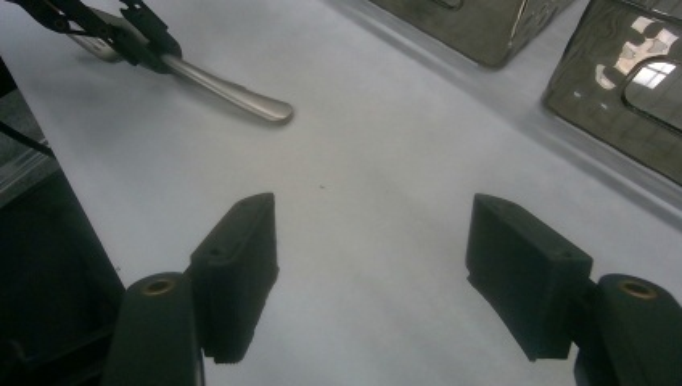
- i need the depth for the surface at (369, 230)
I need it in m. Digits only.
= 0.200
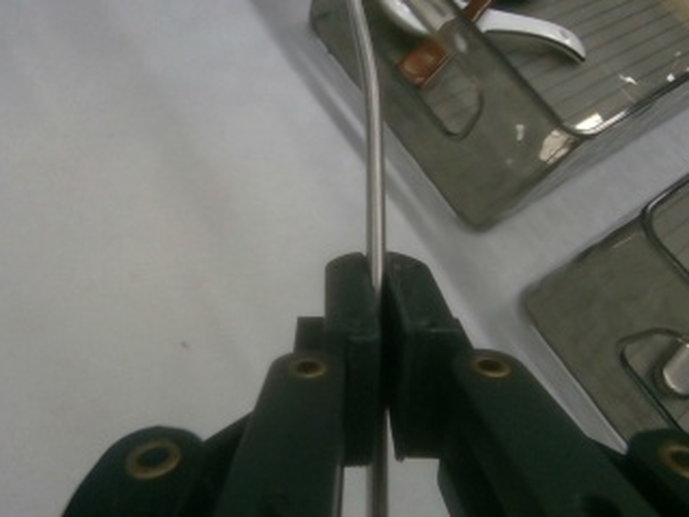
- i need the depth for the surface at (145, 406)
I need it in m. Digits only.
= 0.166
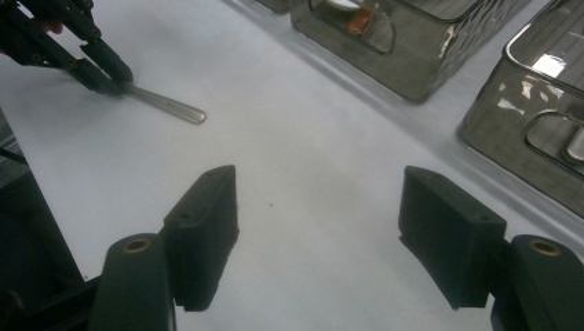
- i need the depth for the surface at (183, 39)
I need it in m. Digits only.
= 0.305
